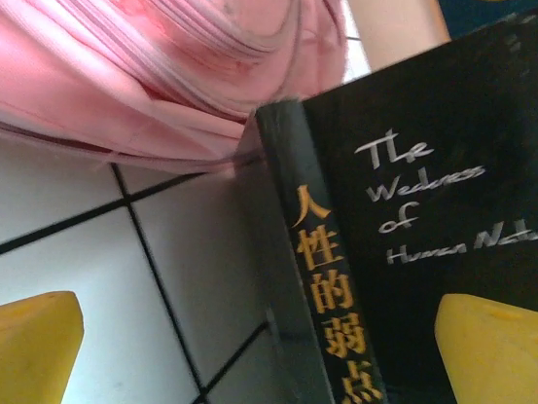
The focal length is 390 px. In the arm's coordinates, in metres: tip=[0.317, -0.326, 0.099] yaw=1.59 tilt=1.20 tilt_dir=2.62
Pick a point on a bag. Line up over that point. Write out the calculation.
Bag: pixel (87, 48)
Going straight down, the gripper lands at: (71, 330)
Offset right in the picture ≈ -0.041 m, after correcting for the viewing angle (in raw pixels, the point is right of the landing spot)
Offset up in the picture ≈ 0.077 m
Picture right, in the arm's axes = (cos(yaw), sin(yaw)) = (cos(1.59), sin(1.59)) = (-0.019, 1.000)
Picture up, in the arm's axes = (-sin(yaw), cos(yaw)) = (-1.000, -0.019)
Move = offset right × picture right + offset up × picture up = -0.041 × (-0.019, 1.000) + 0.077 × (-1.000, -0.019) = (-0.076, -0.042) m
Goal = tip + move = (0.317, -0.326) + (-0.076, -0.042) = (0.241, -0.368) m
Distance to move = √((-0.076)² + (-0.042)²) = 0.087 m
Lined up already (within 0.02 m)? 0.087 ≥ 0.02, so no
